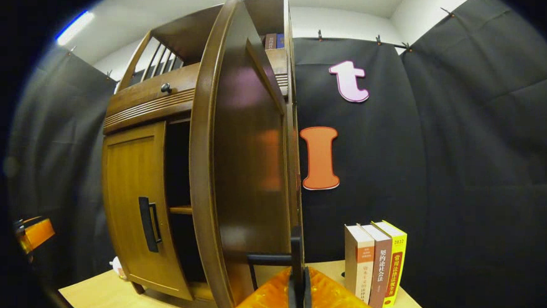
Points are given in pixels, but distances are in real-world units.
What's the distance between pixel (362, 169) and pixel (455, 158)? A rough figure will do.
around 48 centimetres
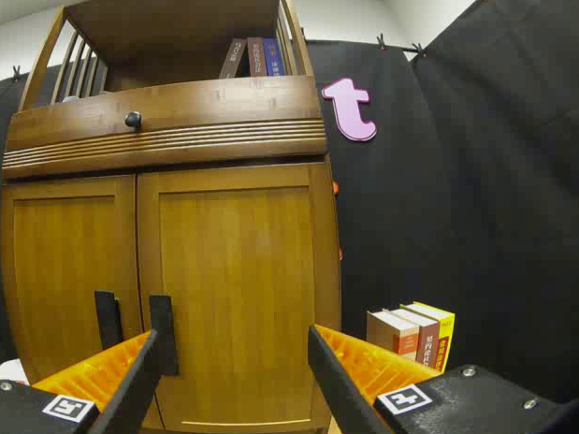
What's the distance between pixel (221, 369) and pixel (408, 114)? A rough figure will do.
around 120 centimetres
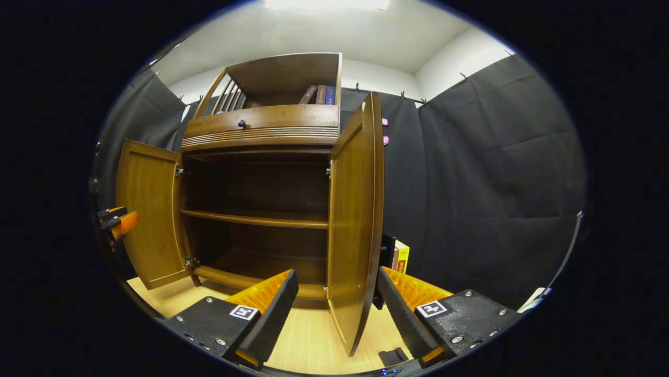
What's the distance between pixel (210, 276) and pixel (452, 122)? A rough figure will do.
around 163 centimetres
